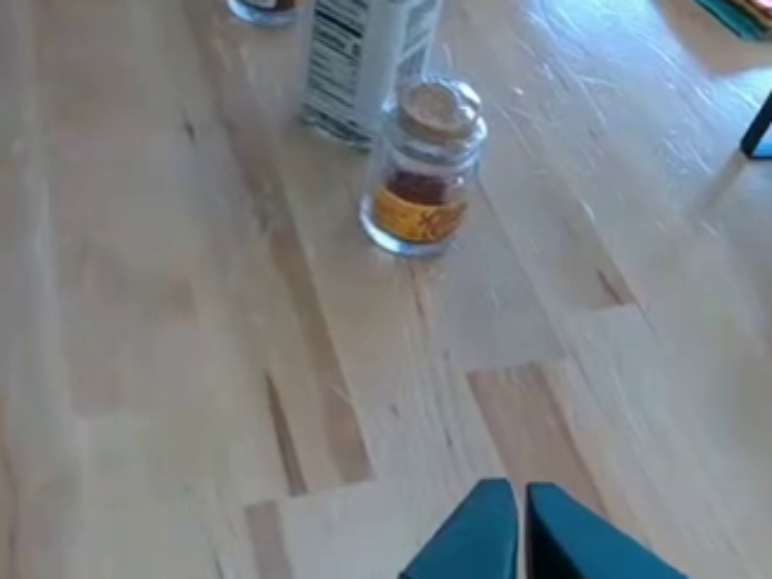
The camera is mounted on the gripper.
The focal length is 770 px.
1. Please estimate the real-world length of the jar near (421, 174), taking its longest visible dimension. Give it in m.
around 0.068 meters
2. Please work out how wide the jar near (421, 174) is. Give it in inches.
around 1.5 inches
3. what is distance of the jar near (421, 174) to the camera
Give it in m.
around 0.279 meters
